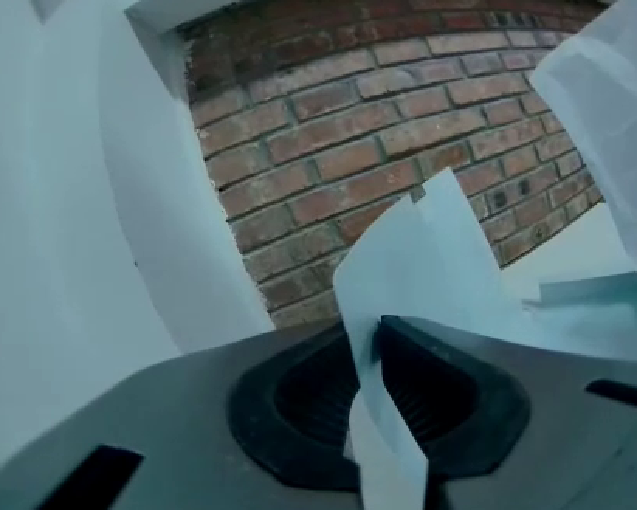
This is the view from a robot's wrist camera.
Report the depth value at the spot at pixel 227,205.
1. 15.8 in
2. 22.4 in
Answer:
1
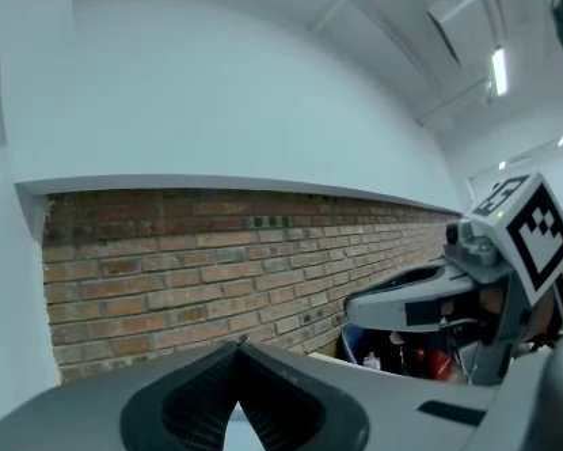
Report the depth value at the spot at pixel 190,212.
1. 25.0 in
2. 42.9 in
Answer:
1
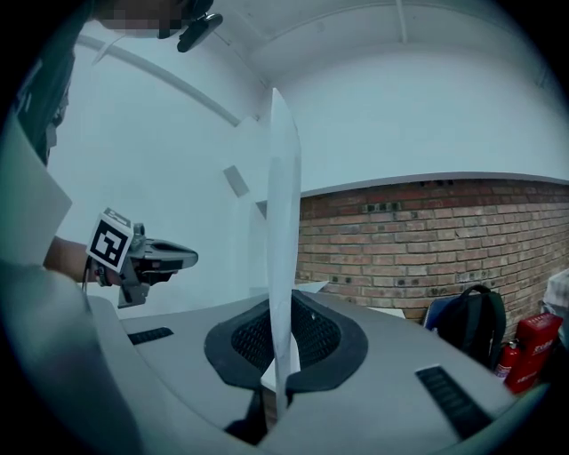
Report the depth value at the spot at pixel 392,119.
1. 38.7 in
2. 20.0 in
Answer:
2
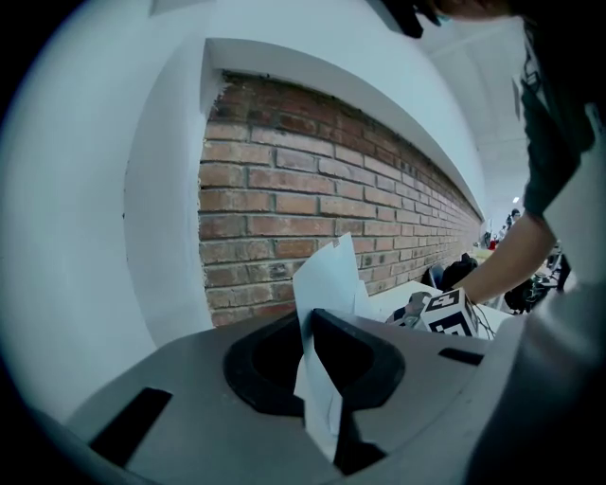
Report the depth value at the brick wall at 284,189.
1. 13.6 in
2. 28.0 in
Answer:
1
